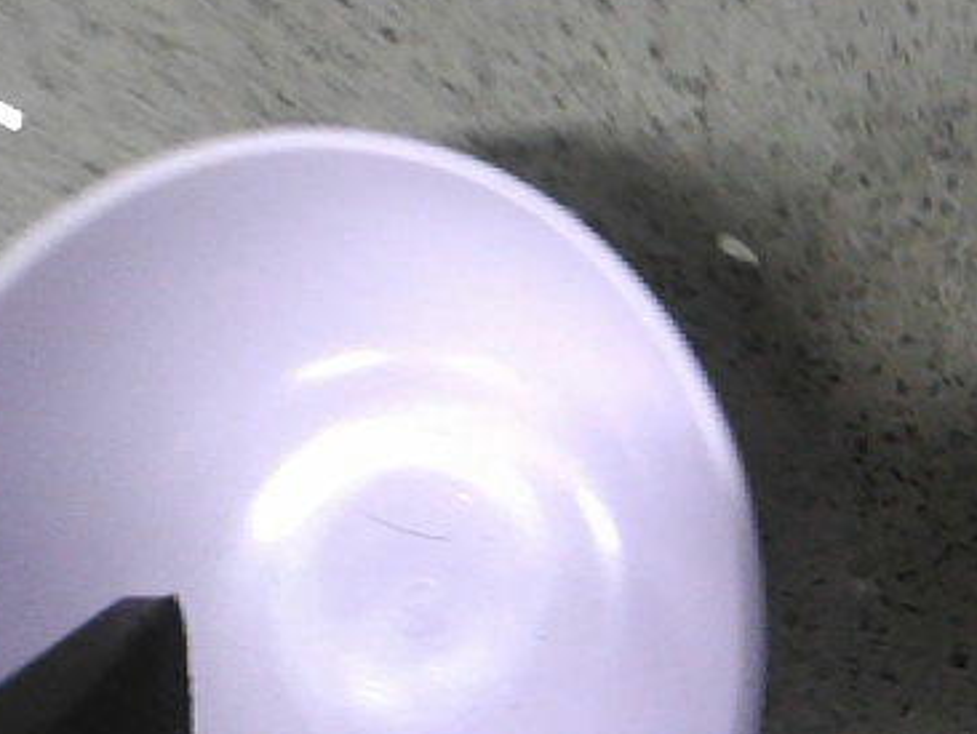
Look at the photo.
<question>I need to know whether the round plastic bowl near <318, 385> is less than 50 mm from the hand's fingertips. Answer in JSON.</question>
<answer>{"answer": false}</answer>
